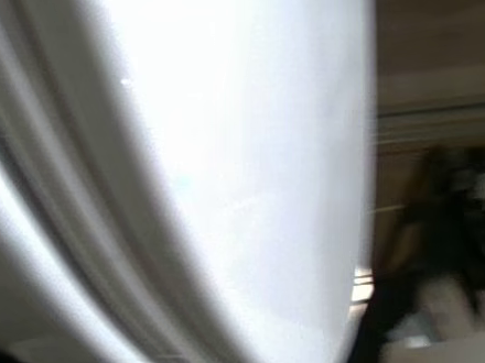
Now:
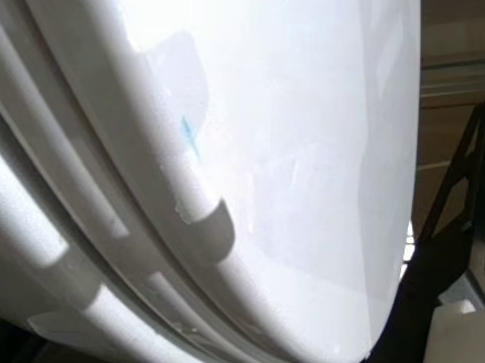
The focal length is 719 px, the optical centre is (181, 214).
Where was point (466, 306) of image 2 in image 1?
[414, 342]
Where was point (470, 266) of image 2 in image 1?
[415, 306]
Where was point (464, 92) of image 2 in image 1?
[413, 140]
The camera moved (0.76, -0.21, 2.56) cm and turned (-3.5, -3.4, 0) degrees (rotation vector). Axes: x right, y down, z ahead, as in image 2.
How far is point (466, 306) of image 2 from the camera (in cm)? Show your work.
In image 1: (414, 342)
Lens distortion: small
Corrected for the turn = (414, 342) rotated by (3.5, 3.4, 0) degrees = (460, 299)
Disparity in y = 299 - 306 = -7 px, too small to triangulate
Depth ~ 45.7 cm
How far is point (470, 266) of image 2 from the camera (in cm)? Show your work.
In image 1: (415, 306)
Lens distortion: small
Corrected for the turn = (415, 306) rotated by (3.5, 3.4, 0) degrees = (462, 263)
Disparity in x = 462 - 470 = -8 px, too small to triangulate
Depth ~ 48.5 cm
